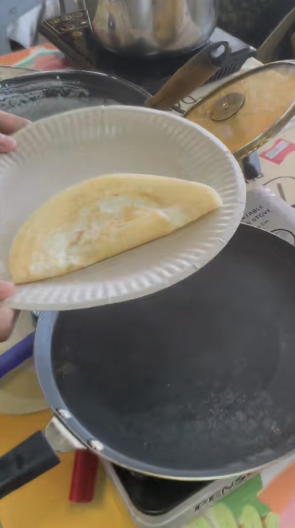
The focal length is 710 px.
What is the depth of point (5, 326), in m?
0.672
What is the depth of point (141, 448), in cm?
64.4
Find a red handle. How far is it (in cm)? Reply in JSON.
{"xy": [83, 477], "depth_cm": 67.3}
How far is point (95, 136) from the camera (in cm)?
79.0
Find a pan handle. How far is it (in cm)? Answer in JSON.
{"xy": [191, 75], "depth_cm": 88.8}
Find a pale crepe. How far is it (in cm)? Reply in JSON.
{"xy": [104, 221], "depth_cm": 71.3}
